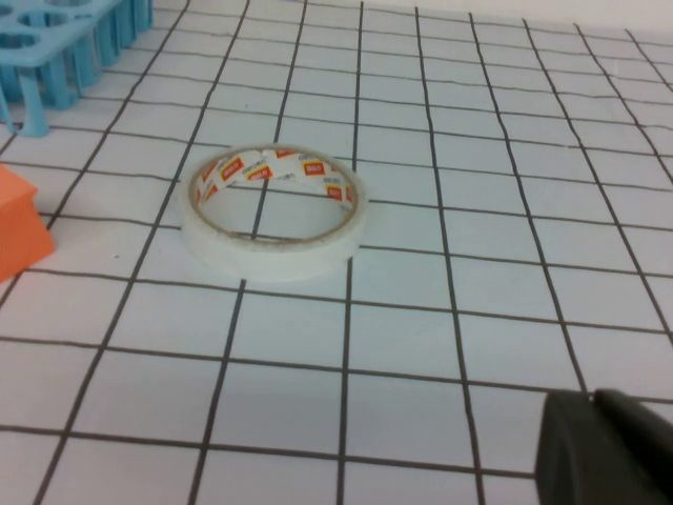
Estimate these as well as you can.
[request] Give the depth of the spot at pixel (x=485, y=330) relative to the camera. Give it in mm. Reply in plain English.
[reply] I'd say 283 millimetres.
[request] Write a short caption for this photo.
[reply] Roll of tape on a gridded surface
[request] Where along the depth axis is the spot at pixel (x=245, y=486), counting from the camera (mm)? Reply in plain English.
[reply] I'd say 215 millimetres.
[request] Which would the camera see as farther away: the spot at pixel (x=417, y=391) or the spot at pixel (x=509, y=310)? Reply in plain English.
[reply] The farther one is the spot at pixel (x=509, y=310).
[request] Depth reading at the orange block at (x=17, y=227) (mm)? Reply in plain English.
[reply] The depth is 268 millimetres.
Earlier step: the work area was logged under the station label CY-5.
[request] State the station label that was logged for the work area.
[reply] The work area was logged under station label CY-5.
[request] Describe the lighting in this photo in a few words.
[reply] Bright, even and fairly soft.
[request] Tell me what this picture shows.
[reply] A roll of pale tape lies on a white surface with a black grid, with parts of an orange object and a blue plastic object at the left edge and a dark object in the lower right corner.
